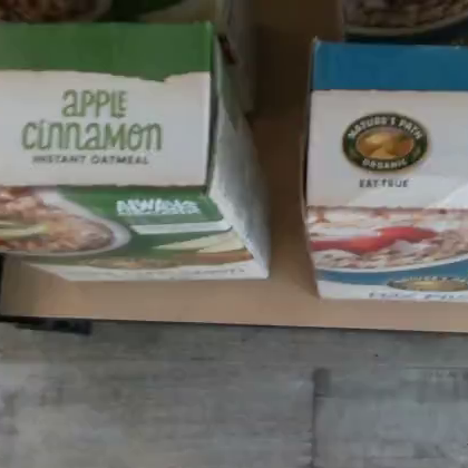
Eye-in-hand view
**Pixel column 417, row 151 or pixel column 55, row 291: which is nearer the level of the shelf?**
pixel column 55, row 291

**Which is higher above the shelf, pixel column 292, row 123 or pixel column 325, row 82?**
pixel column 325, row 82

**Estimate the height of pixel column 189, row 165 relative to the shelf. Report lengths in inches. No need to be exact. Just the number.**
8

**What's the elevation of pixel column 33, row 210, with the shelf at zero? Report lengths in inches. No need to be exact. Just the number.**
8

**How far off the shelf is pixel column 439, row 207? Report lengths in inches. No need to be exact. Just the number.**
8

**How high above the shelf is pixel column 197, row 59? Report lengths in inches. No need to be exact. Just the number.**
8

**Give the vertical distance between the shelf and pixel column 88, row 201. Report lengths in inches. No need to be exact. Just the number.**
8

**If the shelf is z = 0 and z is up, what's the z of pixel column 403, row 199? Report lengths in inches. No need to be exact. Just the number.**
8

